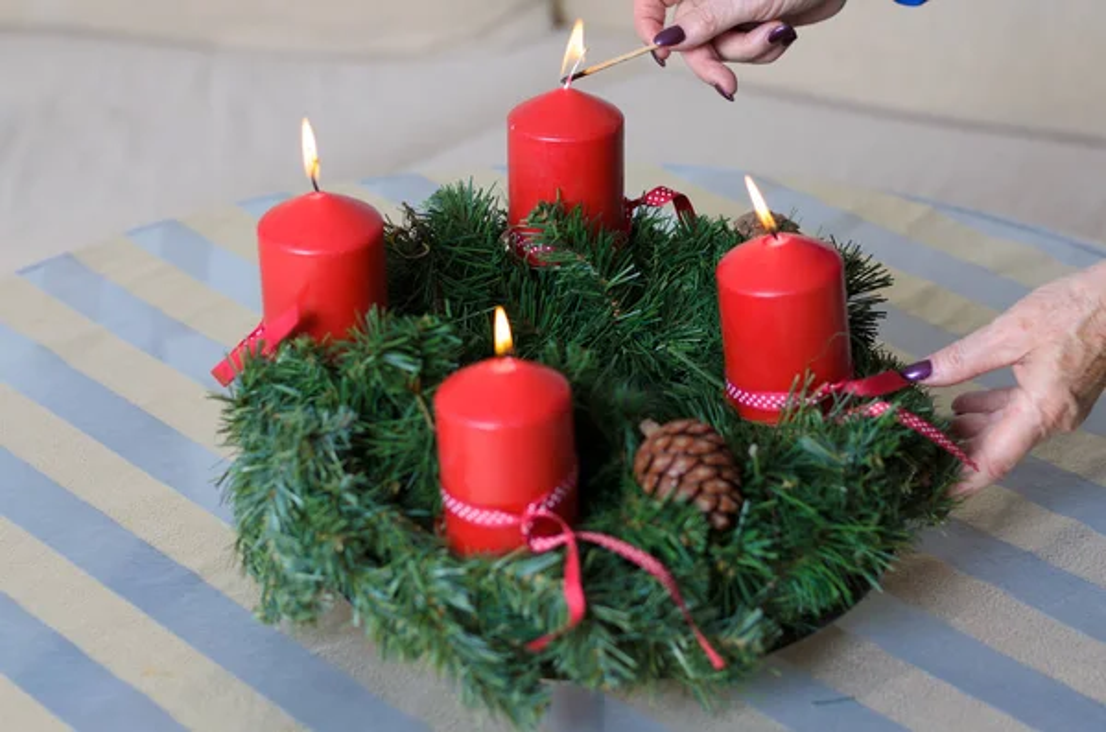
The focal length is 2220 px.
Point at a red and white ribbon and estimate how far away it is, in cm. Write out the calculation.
Pixel: (572, 554)
Endpoints: (443, 491), (723, 661)
Apparent span = sqrt((723 - 443)^2 + (661 - 491)^2) = 328 px
Real span: about 13.9 cm
Distance from the camera = focal length * real span / apparent span = 2220 * 13.9 / 328 = 94.1 cm
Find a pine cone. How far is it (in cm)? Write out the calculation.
Pixel: (690, 469)
Endpoints: (642, 430), (740, 507)
Apparent span = sqrt((740 - 642)^2 + (507 - 430)^2) = 125 px
Real span: about 5.4 cm
Distance from the camera = focal length * real span / apparent span = 2220 * 5.4 / 125 = 95.9 cm
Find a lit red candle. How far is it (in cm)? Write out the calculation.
Pixel: (316, 266)
Endpoints: (225, 384), (343, 196)
Apparent span = sqrt((343 - 225)^2 + (384 - 196)^2) = 222 px
Real span: about 10.5 cm
Distance from the camera = focal length * real span / apparent span = 2220 * 10.5 / 222 = 105.0 cm
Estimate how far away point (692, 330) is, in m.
1.130
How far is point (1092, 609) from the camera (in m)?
1.092
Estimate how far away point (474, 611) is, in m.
0.934
